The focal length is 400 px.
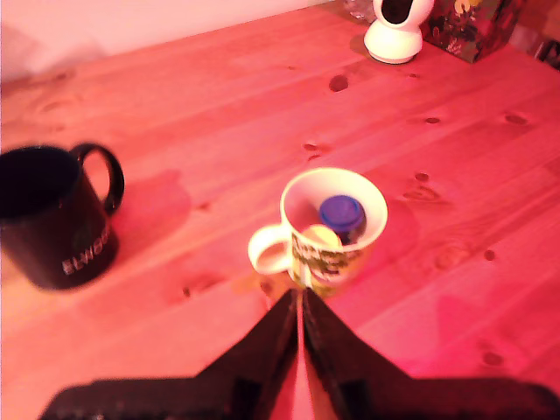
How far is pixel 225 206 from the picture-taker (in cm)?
40.7

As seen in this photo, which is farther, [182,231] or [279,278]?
[182,231]

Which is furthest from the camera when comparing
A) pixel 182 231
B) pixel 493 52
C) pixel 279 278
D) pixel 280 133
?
pixel 493 52

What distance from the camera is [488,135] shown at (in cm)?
49.2

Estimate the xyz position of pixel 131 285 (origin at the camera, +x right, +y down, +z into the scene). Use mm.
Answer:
(-127, 65, 346)

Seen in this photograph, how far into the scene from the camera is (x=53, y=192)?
1.106 ft

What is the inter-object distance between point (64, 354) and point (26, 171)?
14.7 cm

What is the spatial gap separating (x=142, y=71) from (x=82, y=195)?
1.067 feet

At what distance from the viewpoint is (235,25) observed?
0.655 metres

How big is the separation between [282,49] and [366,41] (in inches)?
4.99

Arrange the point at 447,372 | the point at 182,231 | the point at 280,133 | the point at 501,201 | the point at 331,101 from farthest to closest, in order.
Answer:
the point at 331,101
the point at 280,133
the point at 501,201
the point at 182,231
the point at 447,372

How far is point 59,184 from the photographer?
1.081 ft

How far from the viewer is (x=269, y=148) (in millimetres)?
466

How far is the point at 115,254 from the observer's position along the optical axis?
0.364 m

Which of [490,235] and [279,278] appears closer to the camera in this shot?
[279,278]

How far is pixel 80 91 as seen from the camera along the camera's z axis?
0.525 meters

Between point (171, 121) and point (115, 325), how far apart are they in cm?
26.5

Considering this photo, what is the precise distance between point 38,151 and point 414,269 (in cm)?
33.3

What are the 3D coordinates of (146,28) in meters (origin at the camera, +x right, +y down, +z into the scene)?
(-0.195, -0.269, 0.590)

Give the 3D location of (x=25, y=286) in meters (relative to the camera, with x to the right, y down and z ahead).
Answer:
(-0.216, 0.065, 0.342)

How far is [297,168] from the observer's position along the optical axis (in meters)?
0.446

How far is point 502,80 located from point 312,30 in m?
0.298

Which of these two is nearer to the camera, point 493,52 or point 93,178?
point 93,178
